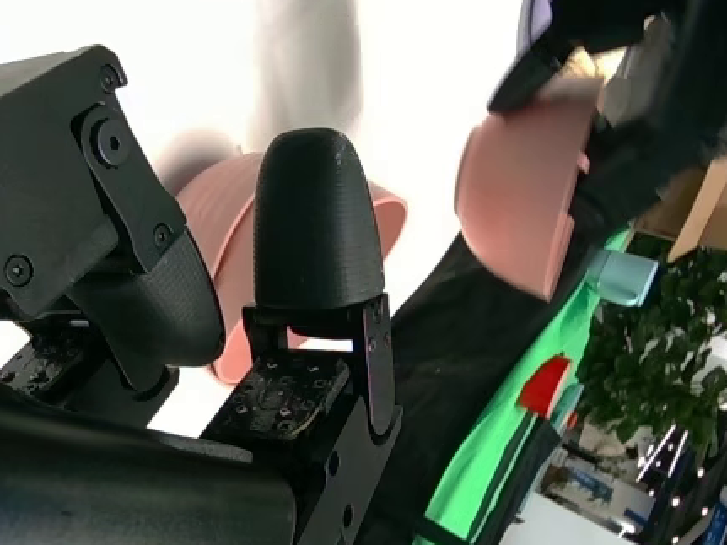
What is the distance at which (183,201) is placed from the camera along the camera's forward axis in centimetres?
30.9

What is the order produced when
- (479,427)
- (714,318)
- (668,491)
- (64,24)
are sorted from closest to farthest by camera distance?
(64,24), (479,427), (714,318), (668,491)

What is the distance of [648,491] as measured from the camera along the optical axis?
4.78 meters

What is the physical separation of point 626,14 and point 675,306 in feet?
12.01

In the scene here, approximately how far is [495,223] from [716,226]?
6.474 ft

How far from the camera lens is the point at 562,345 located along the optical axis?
1029 mm

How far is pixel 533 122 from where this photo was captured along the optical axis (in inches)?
13.80

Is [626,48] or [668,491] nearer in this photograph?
[626,48]

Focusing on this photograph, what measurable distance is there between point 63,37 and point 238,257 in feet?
0.36

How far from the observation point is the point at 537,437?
1278mm

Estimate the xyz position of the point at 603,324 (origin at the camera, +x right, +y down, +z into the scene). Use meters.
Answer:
(1.313, 0.296, 3.757)

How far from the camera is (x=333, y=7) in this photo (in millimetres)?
389

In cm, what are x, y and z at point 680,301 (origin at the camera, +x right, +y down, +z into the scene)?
(166.4, 15.9, 362.3)

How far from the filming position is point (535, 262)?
367mm

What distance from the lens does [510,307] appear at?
0.97 m

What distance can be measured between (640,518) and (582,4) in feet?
17.26

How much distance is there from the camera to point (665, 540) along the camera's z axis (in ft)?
15.82

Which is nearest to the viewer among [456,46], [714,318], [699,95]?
[699,95]

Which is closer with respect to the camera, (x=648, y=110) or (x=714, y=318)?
(x=648, y=110)

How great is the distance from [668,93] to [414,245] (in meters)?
0.38

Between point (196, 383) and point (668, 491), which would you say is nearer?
point (196, 383)

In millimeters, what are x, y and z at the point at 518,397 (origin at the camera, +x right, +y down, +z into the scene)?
(219, 178, 952)

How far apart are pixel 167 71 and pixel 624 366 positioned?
12.165 feet
